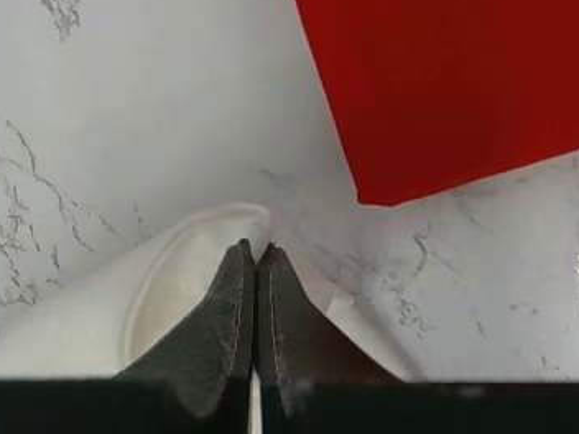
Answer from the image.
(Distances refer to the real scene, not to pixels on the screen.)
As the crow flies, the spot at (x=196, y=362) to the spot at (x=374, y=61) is 12.9 centimetres.
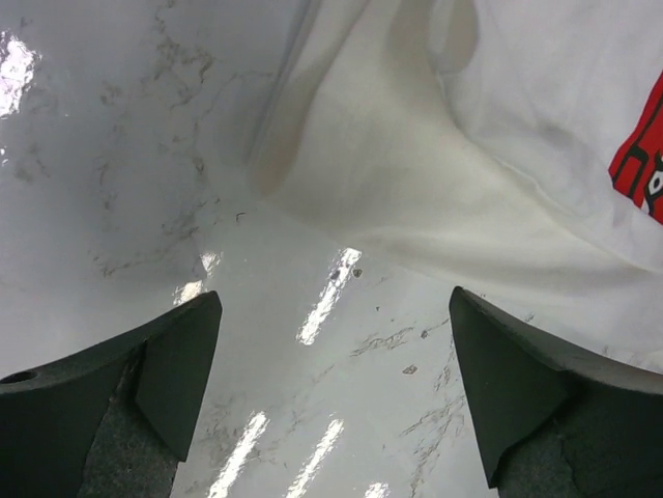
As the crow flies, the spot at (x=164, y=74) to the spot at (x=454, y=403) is 26.4 centimetres.
